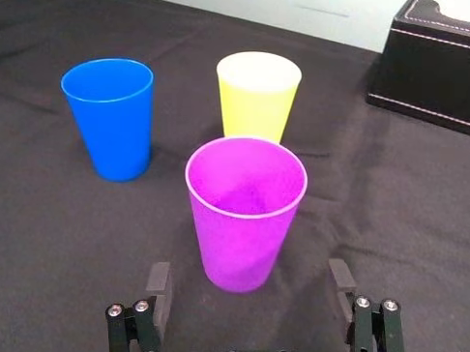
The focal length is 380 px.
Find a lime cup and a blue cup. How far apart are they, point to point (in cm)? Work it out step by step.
Lime cup: at (257, 95), depth ~ 26.8 cm
Blue cup: at (110, 116), depth ~ 25.8 cm
Offset in the image plane ~ 10.2 cm
Depth offset = 26.8 - 25.8 = 1.0 cm
Distance = sqrt(offset in the image plane**2 + depth offset**2) = sqrt(10.2**2 + 1.0**2) = 10.2 cm
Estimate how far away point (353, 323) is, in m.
0.146
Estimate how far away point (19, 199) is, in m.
0.288
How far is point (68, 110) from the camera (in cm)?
38.5
